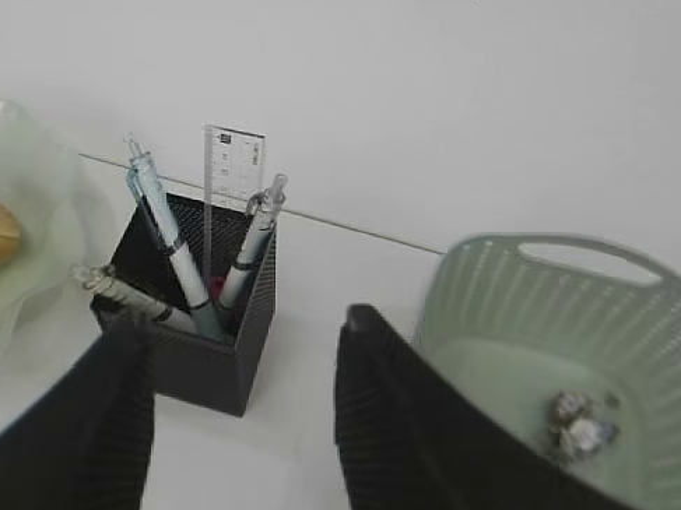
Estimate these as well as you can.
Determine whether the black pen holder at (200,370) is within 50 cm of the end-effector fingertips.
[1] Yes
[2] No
[1]
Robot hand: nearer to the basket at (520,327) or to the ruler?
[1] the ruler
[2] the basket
[1]
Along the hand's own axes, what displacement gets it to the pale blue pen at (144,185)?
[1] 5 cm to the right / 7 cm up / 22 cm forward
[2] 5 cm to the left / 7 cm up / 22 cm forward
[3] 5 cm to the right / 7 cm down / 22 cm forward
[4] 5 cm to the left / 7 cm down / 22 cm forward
[4]
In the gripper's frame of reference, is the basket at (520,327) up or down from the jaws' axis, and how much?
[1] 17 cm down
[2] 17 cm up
[1]
